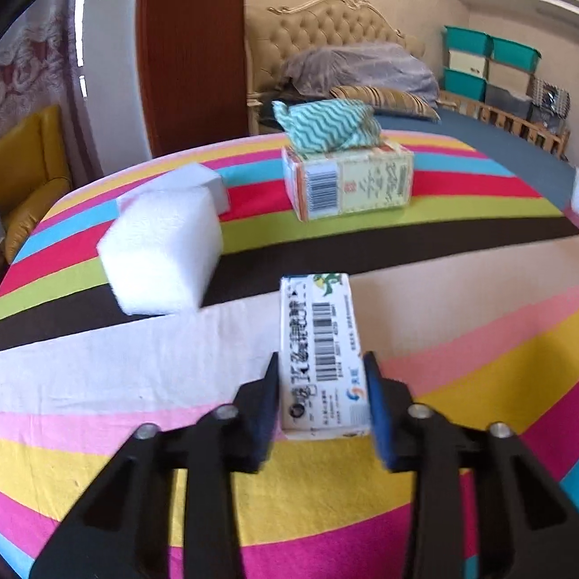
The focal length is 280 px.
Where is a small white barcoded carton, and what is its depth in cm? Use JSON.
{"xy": [320, 343], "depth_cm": 11.2}
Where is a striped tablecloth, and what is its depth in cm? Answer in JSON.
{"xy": [503, 356], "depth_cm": 13.3}
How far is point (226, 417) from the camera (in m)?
0.075
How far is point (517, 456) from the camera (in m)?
0.052
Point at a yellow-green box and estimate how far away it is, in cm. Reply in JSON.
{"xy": [352, 183], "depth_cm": 19.4}
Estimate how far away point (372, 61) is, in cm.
130.7
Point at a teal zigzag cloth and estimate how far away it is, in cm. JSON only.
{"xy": [329, 125], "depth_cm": 16.7}
